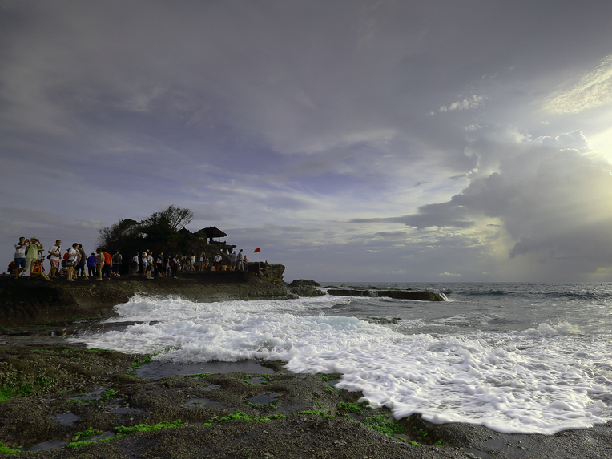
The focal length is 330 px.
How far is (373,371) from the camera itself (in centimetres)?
619

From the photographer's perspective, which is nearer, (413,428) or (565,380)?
(413,428)

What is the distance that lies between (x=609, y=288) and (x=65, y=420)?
78.4 meters

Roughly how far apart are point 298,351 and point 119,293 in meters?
12.7

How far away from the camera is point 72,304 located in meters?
14.3

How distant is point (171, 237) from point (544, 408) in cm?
4211

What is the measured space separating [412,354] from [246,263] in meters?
29.3

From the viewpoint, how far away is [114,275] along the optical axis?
21.3 metres

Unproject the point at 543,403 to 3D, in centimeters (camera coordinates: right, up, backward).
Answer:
(345, -253, -461)

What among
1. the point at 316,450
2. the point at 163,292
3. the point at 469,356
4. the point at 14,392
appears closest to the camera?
the point at 316,450

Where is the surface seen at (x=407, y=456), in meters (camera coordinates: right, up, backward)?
(0.93, -2.07, -2.96)

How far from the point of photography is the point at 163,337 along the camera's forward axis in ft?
31.3

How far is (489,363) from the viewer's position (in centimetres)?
669

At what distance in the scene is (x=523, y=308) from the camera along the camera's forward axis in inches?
837

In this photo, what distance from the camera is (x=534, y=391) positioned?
16.8 ft

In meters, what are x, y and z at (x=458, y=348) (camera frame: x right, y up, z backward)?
(3.66, -2.88, -7.75)

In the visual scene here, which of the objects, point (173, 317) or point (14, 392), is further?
point (173, 317)

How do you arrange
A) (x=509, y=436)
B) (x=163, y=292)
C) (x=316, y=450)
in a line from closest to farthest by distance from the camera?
(x=316, y=450)
(x=509, y=436)
(x=163, y=292)

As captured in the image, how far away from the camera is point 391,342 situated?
8900mm

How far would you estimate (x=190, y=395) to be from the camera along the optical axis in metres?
4.77

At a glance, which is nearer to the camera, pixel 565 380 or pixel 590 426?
pixel 590 426

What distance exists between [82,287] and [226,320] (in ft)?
24.5

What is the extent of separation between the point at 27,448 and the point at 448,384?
5505 mm
